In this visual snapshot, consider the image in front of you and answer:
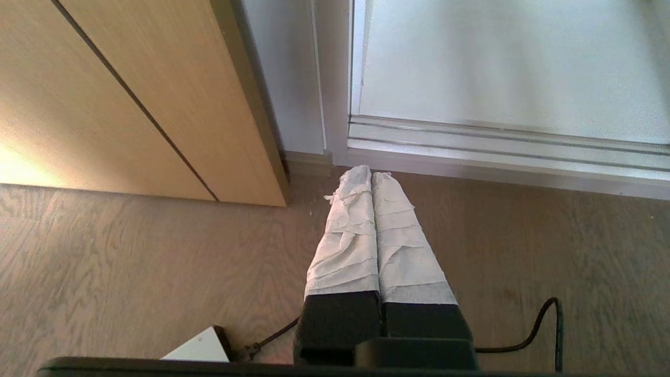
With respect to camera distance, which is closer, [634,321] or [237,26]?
[237,26]

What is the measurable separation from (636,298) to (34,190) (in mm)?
1304

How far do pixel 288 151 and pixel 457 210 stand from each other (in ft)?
1.304

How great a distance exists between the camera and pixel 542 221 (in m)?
0.752

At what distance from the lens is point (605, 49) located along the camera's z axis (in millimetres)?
866

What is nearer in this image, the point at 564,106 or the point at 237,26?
the point at 237,26

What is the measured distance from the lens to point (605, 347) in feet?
2.093

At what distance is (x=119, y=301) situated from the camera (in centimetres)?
67.0

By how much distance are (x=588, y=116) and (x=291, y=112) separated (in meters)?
0.690

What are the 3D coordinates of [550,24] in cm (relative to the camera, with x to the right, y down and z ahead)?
(56.7, -44.5, 89.9)

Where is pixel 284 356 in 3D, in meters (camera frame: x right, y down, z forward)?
(-0.098, 0.308, 0.635)

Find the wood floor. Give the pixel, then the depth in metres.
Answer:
(131,262), 0.703 metres

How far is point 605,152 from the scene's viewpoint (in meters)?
0.761

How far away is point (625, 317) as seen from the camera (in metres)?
0.663

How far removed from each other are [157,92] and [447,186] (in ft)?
2.014

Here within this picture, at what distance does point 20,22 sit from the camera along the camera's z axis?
34.9 centimetres

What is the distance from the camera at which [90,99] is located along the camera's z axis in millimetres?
455
